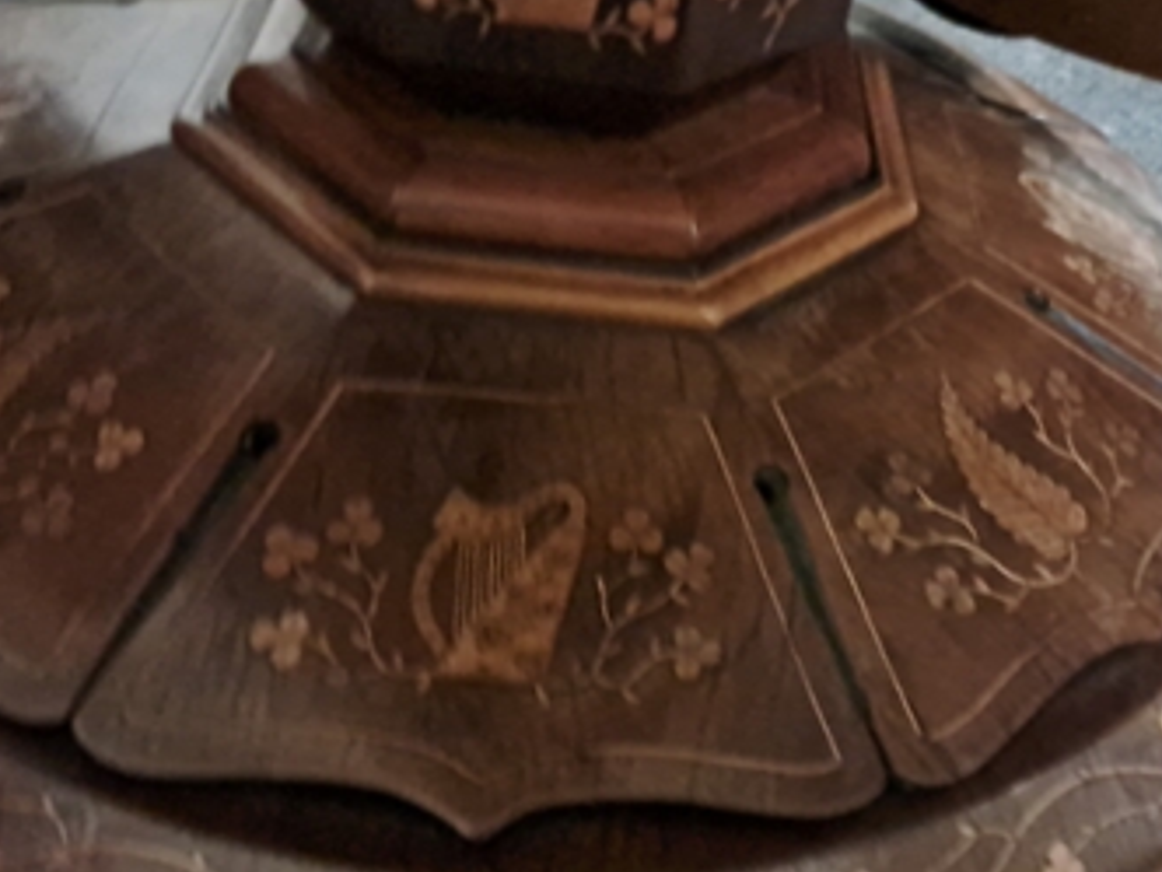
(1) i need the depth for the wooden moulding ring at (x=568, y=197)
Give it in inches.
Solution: 31.3in
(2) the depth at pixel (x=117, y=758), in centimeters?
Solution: 71.5cm
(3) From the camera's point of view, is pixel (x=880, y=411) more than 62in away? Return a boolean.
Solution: false
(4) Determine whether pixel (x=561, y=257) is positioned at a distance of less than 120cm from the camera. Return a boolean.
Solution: true
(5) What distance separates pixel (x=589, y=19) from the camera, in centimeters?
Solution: 75.1cm
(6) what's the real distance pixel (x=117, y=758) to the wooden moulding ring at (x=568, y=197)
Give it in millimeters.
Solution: 228mm
